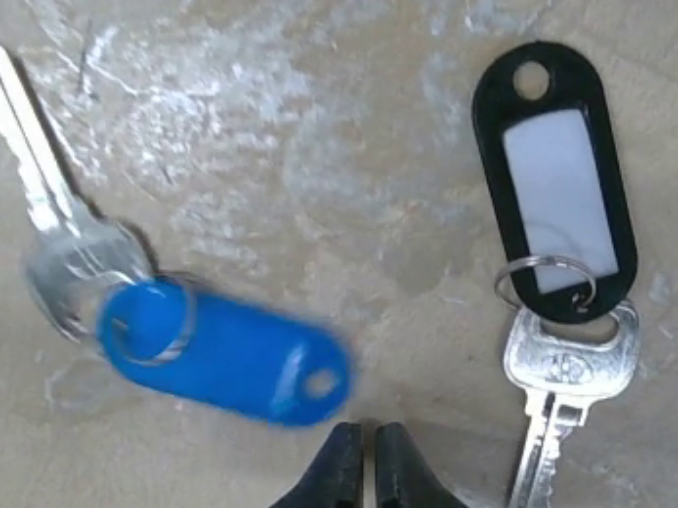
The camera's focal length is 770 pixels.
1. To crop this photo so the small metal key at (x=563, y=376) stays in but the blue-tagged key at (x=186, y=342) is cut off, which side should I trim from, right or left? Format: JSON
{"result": "left"}
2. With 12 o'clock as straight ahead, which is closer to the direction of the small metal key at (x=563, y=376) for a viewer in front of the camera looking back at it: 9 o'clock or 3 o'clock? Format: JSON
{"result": "9 o'clock"}
